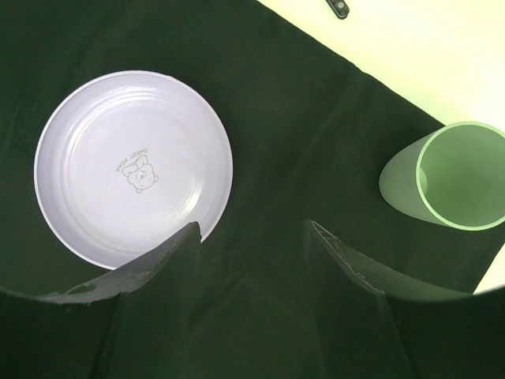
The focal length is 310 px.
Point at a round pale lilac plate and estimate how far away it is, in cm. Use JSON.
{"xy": [134, 170], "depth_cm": 32.4}
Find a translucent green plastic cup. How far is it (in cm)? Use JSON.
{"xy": [461, 175], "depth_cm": 27.4}
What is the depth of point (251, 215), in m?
0.320
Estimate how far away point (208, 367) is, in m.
0.314
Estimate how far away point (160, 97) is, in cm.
31.6
